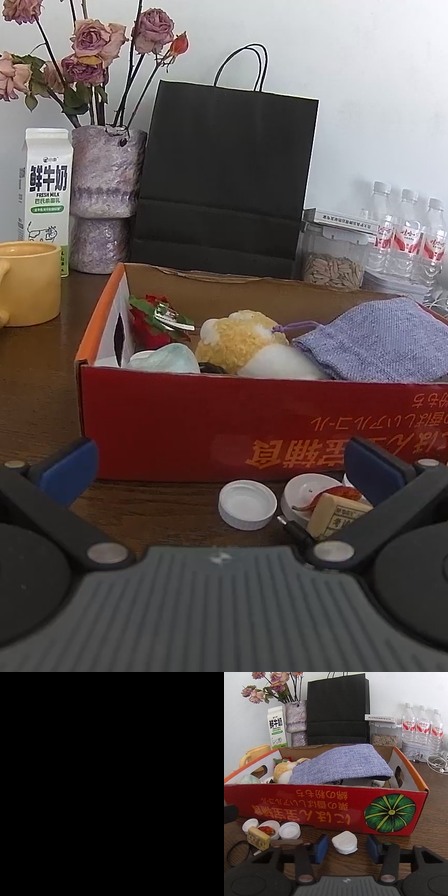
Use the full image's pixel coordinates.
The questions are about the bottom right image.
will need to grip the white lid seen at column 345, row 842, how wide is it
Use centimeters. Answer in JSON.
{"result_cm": 2.7}

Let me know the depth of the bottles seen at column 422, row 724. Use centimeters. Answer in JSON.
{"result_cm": 43.6}

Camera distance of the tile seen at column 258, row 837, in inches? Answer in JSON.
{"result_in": 5.7}

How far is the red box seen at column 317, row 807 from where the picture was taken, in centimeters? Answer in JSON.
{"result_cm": 16.3}

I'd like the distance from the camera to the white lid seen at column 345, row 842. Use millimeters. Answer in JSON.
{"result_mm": 152}

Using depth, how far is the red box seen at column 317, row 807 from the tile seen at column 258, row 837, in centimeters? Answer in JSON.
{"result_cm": 8.4}

